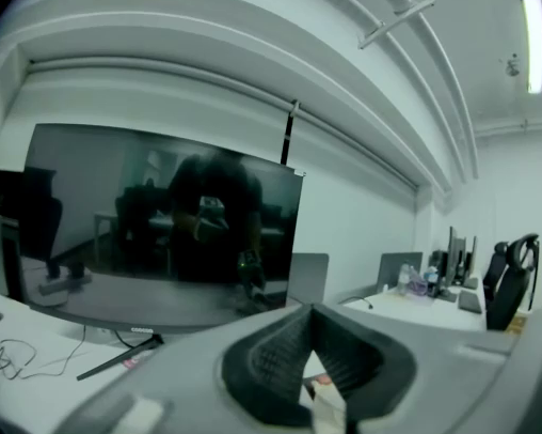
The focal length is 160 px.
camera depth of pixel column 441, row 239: 1.20 meters
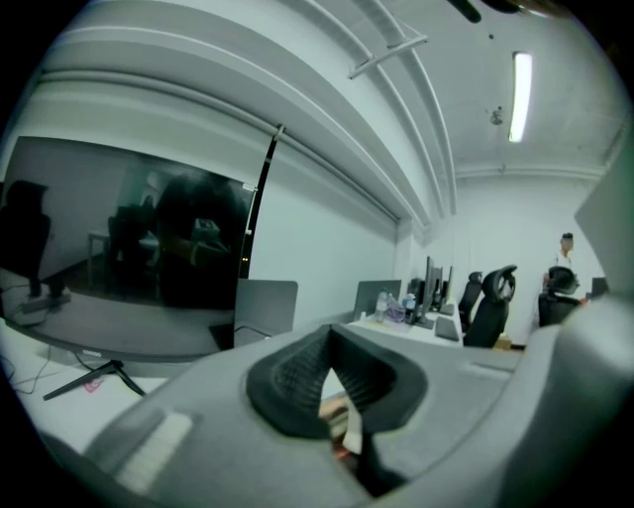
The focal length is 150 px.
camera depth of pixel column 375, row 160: 0.87 meters
